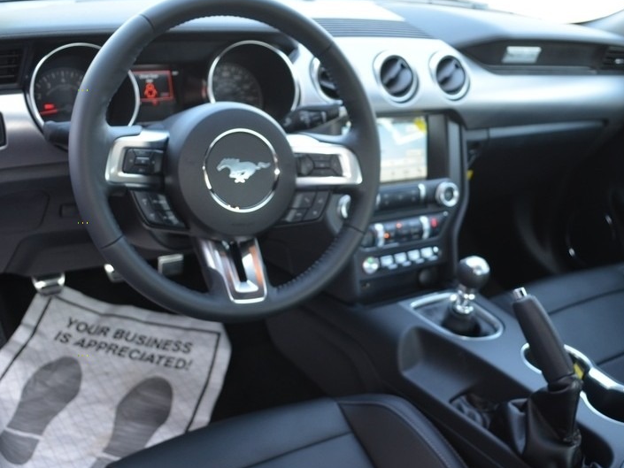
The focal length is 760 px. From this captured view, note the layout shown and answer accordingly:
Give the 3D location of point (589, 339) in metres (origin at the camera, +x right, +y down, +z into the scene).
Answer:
(0.63, 0.24, 1.69)

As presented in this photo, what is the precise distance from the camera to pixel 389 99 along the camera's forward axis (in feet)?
5.68

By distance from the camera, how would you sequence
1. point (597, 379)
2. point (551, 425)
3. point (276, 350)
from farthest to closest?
point (276, 350), point (597, 379), point (551, 425)

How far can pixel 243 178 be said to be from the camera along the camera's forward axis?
1214mm

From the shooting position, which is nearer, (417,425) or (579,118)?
(417,425)

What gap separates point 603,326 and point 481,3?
3.43ft

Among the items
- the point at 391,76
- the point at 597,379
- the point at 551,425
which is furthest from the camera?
the point at 391,76

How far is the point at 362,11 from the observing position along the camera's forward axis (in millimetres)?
1882

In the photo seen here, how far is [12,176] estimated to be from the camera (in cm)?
152

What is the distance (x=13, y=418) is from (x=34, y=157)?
654 millimetres

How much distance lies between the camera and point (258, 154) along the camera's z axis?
122cm

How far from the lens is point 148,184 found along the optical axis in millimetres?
1199

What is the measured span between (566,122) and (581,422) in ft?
3.54

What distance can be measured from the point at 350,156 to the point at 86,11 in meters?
0.62

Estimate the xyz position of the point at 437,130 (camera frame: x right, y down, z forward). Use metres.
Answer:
(0.30, -0.25, 1.82)

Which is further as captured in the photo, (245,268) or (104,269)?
(104,269)

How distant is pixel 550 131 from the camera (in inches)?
83.2

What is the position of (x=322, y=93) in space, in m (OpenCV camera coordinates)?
(0.02, -0.30, 1.66)

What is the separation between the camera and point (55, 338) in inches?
76.7

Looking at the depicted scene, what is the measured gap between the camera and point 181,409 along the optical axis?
191 centimetres

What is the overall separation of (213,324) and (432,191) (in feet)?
2.33

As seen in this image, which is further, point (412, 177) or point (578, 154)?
point (578, 154)

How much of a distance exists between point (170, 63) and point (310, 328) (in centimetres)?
71
